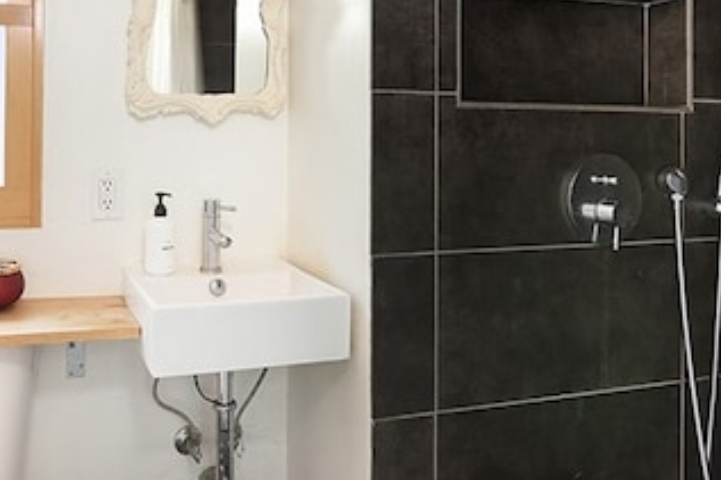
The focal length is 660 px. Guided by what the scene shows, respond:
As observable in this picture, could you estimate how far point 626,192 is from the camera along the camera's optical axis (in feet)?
5.51

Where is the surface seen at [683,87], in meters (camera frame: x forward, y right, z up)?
(1.81, 0.78, 0.39)

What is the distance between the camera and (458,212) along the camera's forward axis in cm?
152

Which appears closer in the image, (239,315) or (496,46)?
(239,315)

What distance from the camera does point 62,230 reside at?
1595 mm

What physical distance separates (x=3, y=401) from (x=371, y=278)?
85 cm

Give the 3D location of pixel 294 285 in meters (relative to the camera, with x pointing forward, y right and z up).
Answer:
(1.63, -0.17, -0.11)

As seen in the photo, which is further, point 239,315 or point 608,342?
point 608,342

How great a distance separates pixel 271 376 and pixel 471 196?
30.2 inches

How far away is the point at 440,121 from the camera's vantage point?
147 centimetres

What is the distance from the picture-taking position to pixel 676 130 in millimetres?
1802

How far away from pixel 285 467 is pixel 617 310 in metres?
0.95

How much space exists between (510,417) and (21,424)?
1.10 m

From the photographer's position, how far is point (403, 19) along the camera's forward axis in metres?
1.40

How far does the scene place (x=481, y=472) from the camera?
1629 mm

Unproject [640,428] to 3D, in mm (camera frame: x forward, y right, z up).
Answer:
(1847, 641, -435)

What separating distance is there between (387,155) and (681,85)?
33.7 inches

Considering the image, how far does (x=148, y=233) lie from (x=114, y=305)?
0.20 metres

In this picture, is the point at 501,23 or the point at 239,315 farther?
the point at 501,23

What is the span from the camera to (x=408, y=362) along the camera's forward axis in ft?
4.95

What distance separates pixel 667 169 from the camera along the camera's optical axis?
1.79 meters
